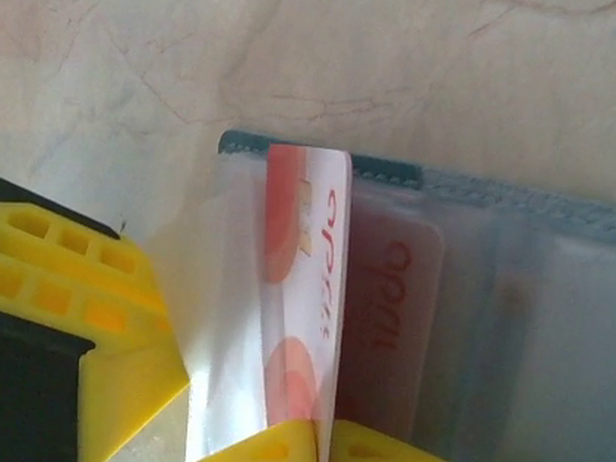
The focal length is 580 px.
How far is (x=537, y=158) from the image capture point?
8.6 cm

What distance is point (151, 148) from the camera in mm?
174

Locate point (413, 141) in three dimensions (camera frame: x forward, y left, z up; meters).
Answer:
(0.103, -0.019, 0.016)

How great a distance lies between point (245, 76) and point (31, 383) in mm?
83

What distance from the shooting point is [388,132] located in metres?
0.11

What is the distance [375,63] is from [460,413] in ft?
0.21

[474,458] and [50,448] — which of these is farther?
[50,448]

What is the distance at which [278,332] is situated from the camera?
0.394 feet

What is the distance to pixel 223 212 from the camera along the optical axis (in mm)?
147

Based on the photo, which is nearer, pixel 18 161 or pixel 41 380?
pixel 41 380

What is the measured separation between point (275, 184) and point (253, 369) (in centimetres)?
4.8

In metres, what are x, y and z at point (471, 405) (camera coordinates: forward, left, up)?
(0.096, -0.028, -0.029)

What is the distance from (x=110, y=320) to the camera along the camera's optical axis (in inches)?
5.25

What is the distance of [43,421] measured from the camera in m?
0.12

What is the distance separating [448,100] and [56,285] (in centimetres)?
9.3

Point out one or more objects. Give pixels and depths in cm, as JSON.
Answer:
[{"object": "red credit card", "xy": [306, 309], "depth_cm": 10.1}, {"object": "open teal card holder", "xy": [552, 196], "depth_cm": 8.5}]

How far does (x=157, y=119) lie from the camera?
0.17 meters

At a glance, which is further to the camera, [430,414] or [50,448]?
[50,448]
